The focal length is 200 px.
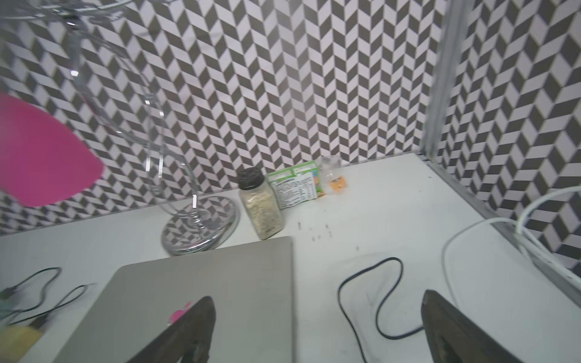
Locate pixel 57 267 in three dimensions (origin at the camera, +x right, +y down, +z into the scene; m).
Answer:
(-0.450, 0.141, 0.381)

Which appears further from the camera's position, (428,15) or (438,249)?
(428,15)

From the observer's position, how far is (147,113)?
0.43 m

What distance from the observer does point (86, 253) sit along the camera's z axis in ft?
1.31

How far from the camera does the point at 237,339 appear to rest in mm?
242

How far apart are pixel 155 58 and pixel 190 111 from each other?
3.91 inches

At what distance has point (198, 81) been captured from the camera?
416mm

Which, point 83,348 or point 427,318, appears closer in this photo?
point 427,318

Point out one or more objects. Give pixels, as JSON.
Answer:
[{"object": "loose black cable", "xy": [388, 294]}]

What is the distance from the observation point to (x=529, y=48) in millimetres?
304

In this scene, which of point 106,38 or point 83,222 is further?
point 83,222

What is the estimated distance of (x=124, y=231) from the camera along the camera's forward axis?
439mm

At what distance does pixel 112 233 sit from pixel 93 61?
0.32 m

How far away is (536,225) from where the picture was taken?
0.32 m

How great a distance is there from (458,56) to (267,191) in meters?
0.47

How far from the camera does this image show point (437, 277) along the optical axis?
0.925 feet

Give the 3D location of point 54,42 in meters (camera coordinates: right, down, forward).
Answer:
(-0.416, -0.230, 0.350)

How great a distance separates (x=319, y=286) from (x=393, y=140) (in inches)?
15.91
